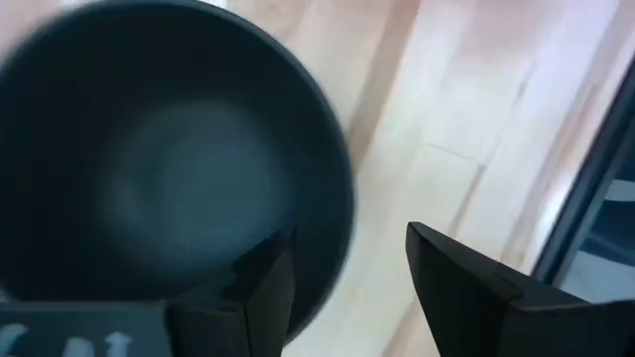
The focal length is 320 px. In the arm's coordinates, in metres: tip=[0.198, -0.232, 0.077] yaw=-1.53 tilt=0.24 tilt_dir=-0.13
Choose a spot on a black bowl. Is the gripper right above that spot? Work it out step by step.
Black bowl: at (170, 170)
Where the gripper would land: (331, 197)
Error right in the image ≈ -0.092 m
Error up in the image ≈ 0.019 m
Image right, in the arm's axes = (cos(yaw), sin(yaw)) = (cos(-1.53), sin(-1.53)) = (0.041, -0.999)
Image up, in the arm's axes = (-sin(yaw), cos(yaw)) = (0.999, 0.041)
Move = error right · image right + error up · image up = -0.092 · (0.041, -0.999) + 0.019 · (0.999, 0.041) = (0.015, 0.093) m
New position = tip + move = (0.198, -0.232) + (0.015, 0.093) = (0.213, -0.139) m
Length of the move = √(0.015² + 0.093²) = 0.094 m
Lined up (within 0.02 m)? 0.094 ≥ 0.02, so no
